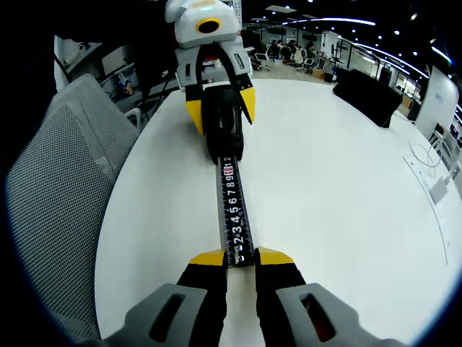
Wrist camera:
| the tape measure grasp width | 2.4 centimeters. |
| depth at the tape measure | 13.3 centimeters. |
